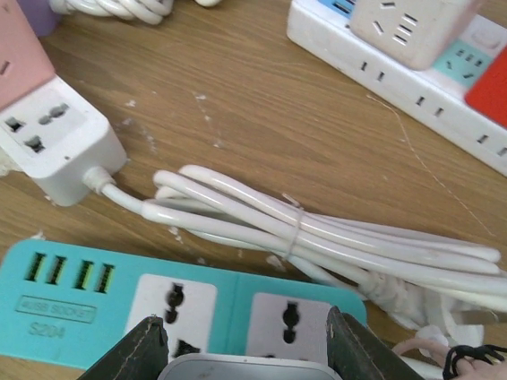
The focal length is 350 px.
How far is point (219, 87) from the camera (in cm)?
23.5
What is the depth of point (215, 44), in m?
0.252
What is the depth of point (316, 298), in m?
0.148
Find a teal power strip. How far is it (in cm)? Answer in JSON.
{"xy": [61, 302], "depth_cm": 14.5}
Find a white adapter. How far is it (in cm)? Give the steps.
Location: (53, 133)
Edge pixels: (24, 171), (92, 106)
Apparent span = √((92 - 24)² + (171 - 106)²) = 94 px
True span ≈ 4.8 cm
Distance from the camera = focal length × true span / apparent span = 350 × 4.8 / 94 = 17.9 cm
